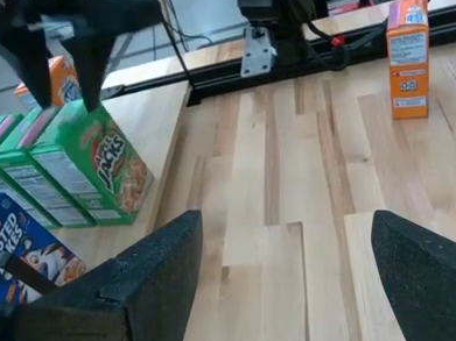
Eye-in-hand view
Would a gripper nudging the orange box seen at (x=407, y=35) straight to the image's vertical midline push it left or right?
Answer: Left.
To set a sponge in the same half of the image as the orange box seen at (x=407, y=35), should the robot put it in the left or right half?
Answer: Right.
